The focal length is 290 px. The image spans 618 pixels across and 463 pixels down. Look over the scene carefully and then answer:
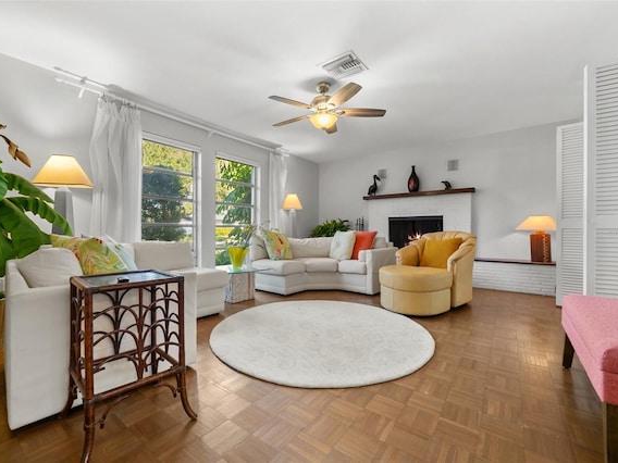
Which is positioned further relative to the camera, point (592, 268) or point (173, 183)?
point (173, 183)

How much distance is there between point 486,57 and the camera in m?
2.66

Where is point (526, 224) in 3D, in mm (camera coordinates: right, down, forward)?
(3058, -98, 4232)

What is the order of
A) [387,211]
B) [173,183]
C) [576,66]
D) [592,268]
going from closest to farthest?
[592,268] < [576,66] < [173,183] < [387,211]

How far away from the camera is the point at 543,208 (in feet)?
14.9

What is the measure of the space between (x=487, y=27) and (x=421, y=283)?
2240 mm

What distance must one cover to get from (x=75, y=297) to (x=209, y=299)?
172 centimetres

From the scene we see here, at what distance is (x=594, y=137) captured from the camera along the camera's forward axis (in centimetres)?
211

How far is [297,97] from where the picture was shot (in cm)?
339

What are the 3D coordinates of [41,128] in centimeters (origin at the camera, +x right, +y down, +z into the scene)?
(-265, -102, 276)

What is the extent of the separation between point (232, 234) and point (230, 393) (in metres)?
3.51

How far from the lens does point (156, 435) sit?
4.25 ft

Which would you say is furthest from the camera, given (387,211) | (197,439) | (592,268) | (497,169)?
(387,211)

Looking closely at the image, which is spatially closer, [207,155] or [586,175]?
[586,175]

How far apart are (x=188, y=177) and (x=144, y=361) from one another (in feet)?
11.1

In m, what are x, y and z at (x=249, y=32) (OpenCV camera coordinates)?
(-0.47, -1.56, 2.25)

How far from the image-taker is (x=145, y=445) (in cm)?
124

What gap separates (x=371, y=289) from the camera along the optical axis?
4.08 m

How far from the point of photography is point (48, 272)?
149 centimetres

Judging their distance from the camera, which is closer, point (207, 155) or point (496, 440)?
point (496, 440)

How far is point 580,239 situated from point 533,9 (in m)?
2.70

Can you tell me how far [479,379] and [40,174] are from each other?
3.69m

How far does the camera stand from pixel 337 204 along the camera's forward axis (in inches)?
260
